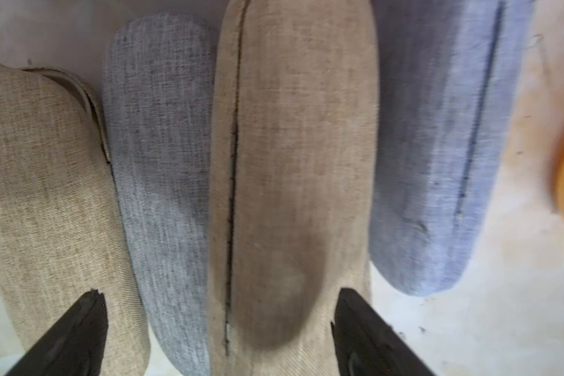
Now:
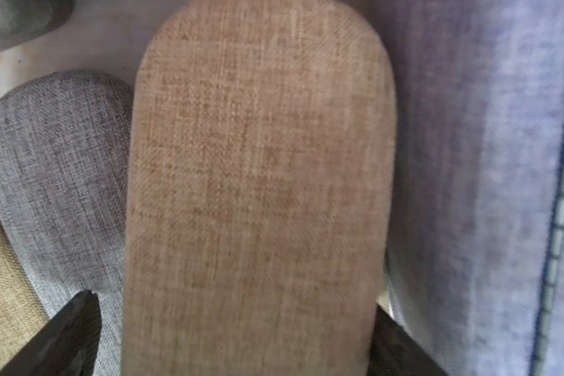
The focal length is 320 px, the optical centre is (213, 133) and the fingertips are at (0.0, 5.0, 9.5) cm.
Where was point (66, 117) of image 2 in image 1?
[165, 46]
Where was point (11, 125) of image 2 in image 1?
[127, 42]
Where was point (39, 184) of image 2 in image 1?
[135, 93]
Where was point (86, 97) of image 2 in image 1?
[183, 32]
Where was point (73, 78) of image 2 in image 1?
[178, 15]
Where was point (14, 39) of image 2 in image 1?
out of view
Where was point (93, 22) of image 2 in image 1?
out of view
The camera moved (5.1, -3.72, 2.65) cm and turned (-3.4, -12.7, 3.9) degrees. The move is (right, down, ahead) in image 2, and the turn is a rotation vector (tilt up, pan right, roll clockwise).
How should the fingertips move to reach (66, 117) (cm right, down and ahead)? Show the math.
Match in image 1: (165, 46)
Lens distortion: small
Corrected for the turn = (165, 46) rotated by (3.4, 12.7, -3.9) degrees = (230, 27)
Disparity in x = 230 - 66 = 164 px
Pixels from centre = 230 - 213 = 17 px
Depth = (focal length · move right - pixels from centre · move ahead) / disparity = (320 · 5.1 - 17 · 2.65) / 164 = (1632 - 45.05) / 164 = 1586.95 / 164 = 9.7 cm
Right of the camera = (x - centre x) · depth / focal length = (66 - 213) · 9.7 / 320 = -4.5 cm
Down from the camera = (y - centre y) · depth / focal length = (117 - 133) · 9.7 / 320 = -0.5 cm
From the fingertips = (right, down, depth) - fingertips = (-4.5, -0.5, 9.7) - (0.0, 5.0, 9.5) = (-4.5, -5.5, 0.2) cm
Is that point where the fingertips would close? no
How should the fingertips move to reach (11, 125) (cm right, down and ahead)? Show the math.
Match in image 1: (127, 42)
Lens distortion: small
Corrected for the turn = (127, 42) rotated by (3.4, 12.7, -3.9) degrees = (193, 28)
Disparity in x = 193 - 11 = 182 px
Pixels from centre = 193 - 213 = -20 px
Depth = (focal length · move right - pixels from centre · move ahead) / disparity = (320 · 5.1 - (-20) · 2.65) / 182 = (1632 - (-53)) / 182 = 1685 / 182 = 9.3 cm
Right of the camera = (x - centre x) · depth / focal length = (11 - 213) · 9.3 / 320 = -5.9 cm
Down from the camera = (y - centre y) · depth / focal length = (125 - 133) · 9.3 / 320 = -0.2 cm
From the fingertips = (right, down, depth) - fingertips = (-5.9, -0.2, 9.3) - (0.0, 5.0, 9.5) = (-5.9, -5.2, -0.2) cm
Is that point where the fingertips would close? no
